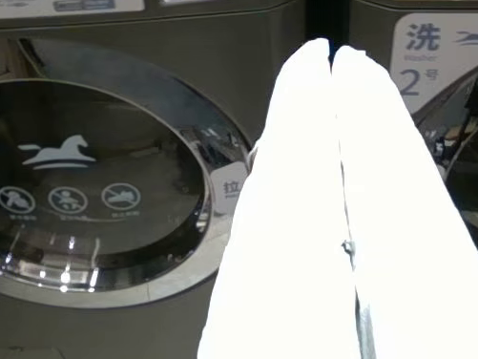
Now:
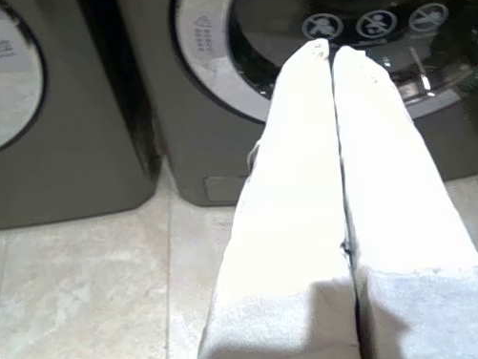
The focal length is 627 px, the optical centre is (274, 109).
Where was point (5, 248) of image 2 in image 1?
out of view
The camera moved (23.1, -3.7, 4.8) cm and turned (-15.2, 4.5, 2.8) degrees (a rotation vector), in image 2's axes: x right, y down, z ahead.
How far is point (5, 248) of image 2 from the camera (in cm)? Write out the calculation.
In image 1: out of view, so can't triangulate
Depth ≈ 128.2 cm
